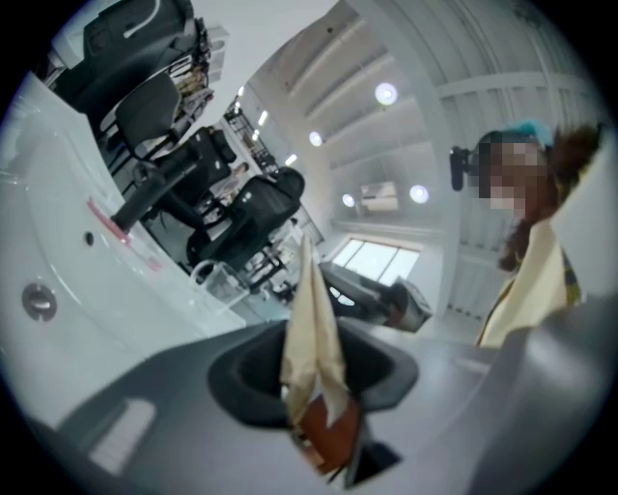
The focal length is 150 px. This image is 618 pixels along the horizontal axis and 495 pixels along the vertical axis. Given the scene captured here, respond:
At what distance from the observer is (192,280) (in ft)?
0.81

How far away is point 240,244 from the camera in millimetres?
789

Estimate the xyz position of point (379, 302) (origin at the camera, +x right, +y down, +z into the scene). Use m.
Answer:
(0.083, 0.067, 0.161)

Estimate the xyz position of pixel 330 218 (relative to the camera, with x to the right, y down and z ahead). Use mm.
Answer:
(964, -1404, 6858)

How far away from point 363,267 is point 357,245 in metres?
1.27

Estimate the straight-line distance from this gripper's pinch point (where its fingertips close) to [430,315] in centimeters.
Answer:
17.7

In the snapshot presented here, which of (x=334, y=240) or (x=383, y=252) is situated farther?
(x=334, y=240)

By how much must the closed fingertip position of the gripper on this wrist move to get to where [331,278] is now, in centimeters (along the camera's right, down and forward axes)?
(1.8, -1.5, 6.3)

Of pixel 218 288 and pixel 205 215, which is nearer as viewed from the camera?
pixel 218 288

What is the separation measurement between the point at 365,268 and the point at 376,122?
5005mm

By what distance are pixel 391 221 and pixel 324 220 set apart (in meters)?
3.00

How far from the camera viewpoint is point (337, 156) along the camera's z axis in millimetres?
5541

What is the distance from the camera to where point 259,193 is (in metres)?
0.86

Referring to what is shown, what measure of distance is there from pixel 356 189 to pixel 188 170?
6029mm

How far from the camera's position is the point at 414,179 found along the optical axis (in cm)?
395.4

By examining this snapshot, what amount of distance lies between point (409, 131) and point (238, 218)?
5.31 meters

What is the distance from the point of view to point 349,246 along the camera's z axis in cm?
620.6

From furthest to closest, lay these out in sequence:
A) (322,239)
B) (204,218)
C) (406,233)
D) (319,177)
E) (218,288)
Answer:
(322,239) > (319,177) > (406,233) > (204,218) > (218,288)

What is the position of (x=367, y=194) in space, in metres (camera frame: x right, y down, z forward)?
(2.093, -1.935, 4.991)

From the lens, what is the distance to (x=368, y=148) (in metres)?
4.49

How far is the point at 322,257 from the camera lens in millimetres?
6000

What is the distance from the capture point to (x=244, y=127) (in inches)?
171.73

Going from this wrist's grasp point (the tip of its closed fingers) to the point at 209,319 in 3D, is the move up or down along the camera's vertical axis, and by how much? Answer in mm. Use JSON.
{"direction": "down", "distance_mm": 90}

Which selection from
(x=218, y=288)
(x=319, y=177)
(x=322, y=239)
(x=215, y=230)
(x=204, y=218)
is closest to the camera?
(x=218, y=288)

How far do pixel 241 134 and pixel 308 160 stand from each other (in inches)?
112.47

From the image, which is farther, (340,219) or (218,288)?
(340,219)

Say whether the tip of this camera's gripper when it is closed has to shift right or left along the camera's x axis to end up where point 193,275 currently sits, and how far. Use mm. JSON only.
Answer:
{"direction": "left", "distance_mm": 247}
